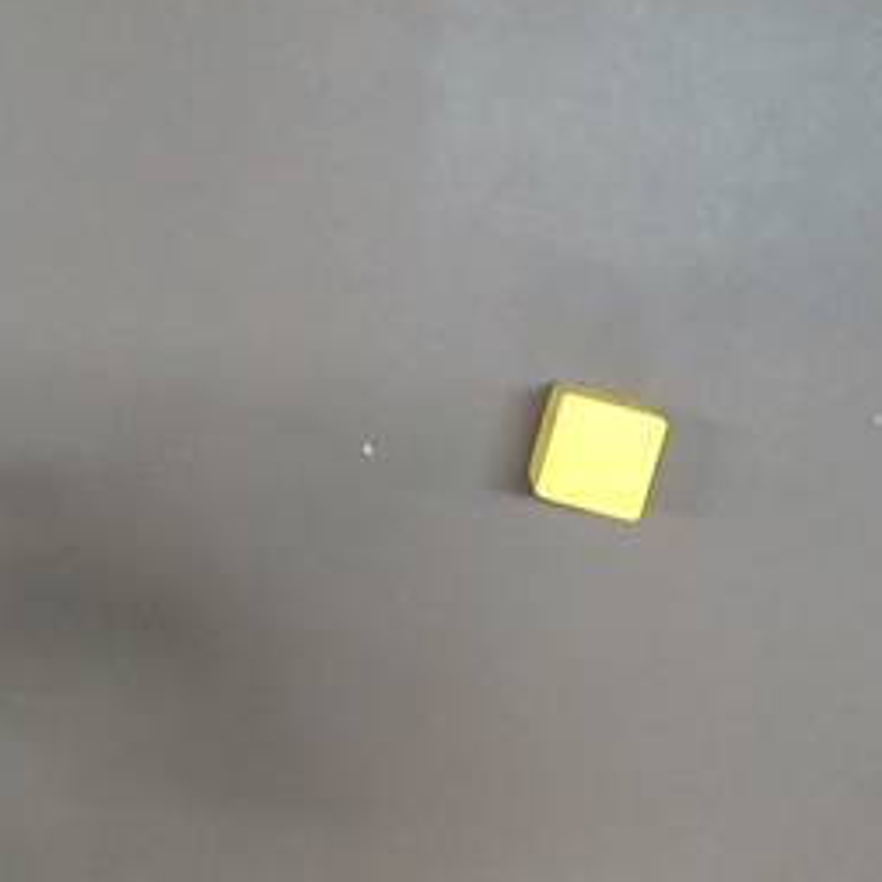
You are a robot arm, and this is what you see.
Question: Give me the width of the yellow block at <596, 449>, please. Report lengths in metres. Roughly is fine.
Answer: Roughly 0.05 m

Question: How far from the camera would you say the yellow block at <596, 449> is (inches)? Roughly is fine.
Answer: Roughly 24 in

